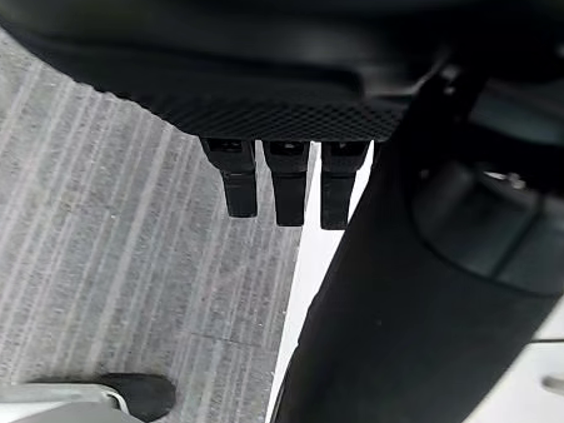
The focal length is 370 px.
From this vantage point, how far off is pixel (135,210)? -> About 25.3 inches
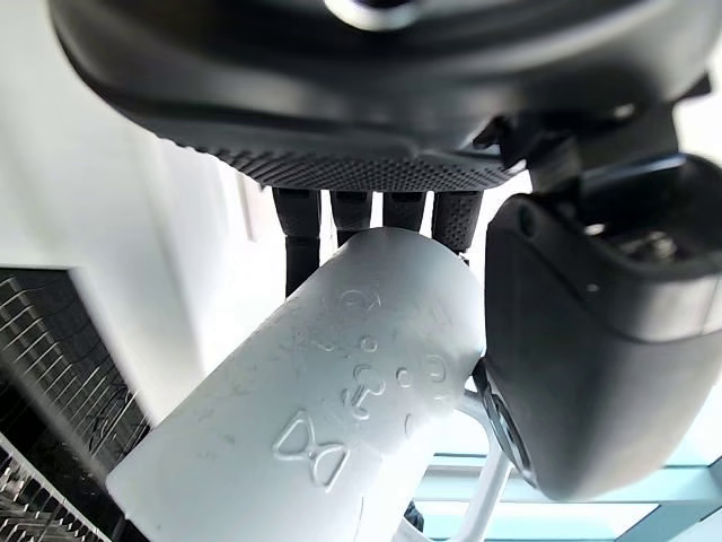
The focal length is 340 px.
From this vantage point, how far off is pixel (298,471)? -> About 2.5 inches
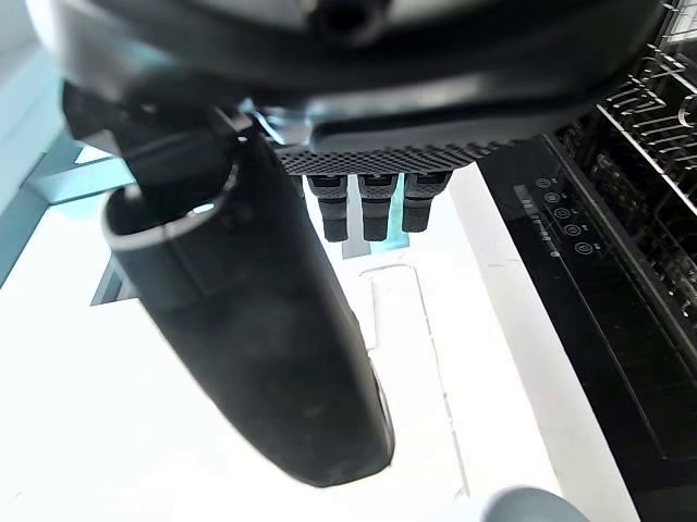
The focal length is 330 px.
From this vantage point, how far off is pixel (185,363)? -> About 2.6 inches
